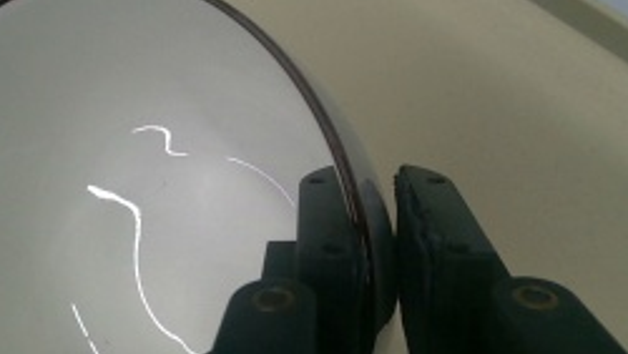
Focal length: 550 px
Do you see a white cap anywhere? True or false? false
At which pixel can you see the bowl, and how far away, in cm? (69, 252), 12.8 cm
